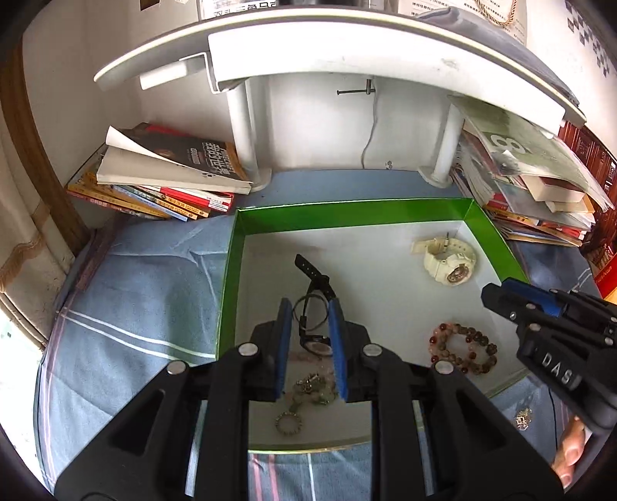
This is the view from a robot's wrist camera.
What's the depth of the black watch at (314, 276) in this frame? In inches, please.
The depth is 9.2in.
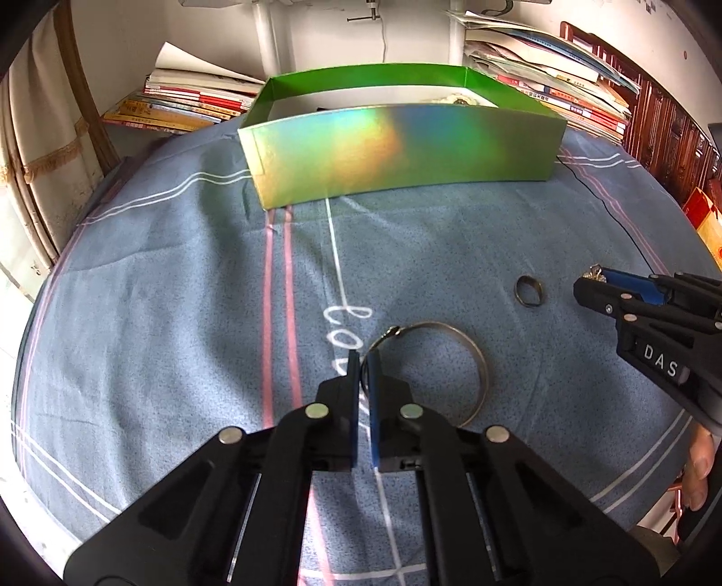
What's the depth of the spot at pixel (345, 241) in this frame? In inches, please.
The depth is 7.1in.
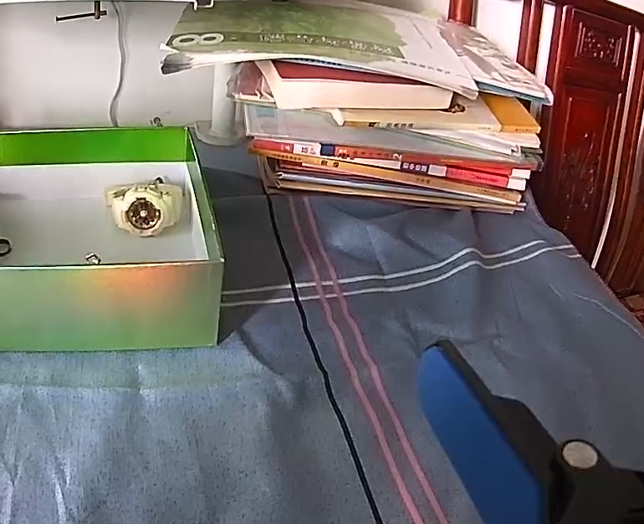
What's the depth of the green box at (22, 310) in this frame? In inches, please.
The depth is 10.6in.
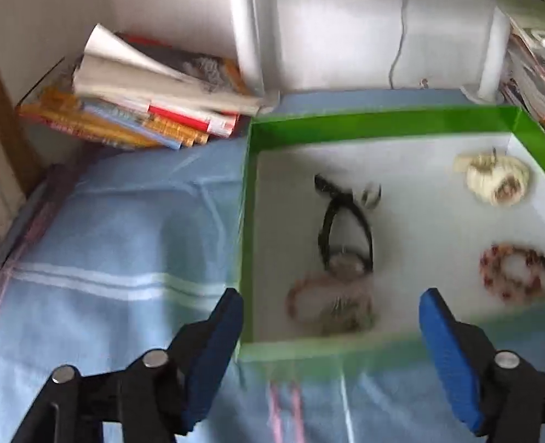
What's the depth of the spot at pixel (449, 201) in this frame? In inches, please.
The depth is 11.0in.
